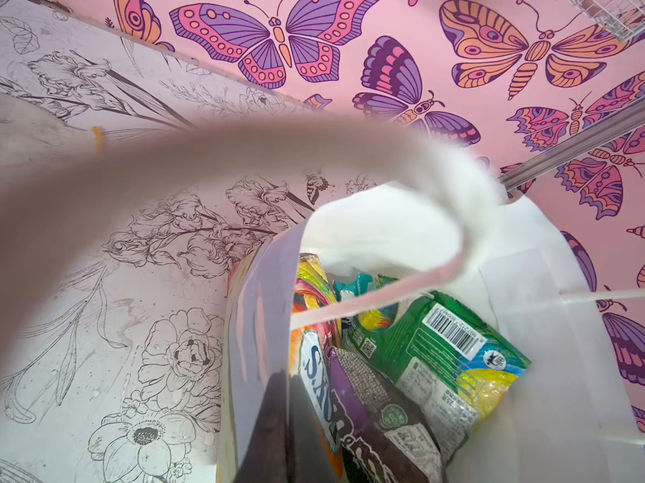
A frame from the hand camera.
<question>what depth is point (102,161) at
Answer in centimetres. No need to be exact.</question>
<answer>32 cm.</answer>
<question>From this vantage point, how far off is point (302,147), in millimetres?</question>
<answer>508 mm.</answer>
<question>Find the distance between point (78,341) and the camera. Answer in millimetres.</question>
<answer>259 mm.</answer>
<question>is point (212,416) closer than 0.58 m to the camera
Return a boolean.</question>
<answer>True</answer>
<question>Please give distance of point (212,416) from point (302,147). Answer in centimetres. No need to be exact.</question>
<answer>42 cm.</answer>
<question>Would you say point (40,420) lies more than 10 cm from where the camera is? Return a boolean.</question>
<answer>True</answer>
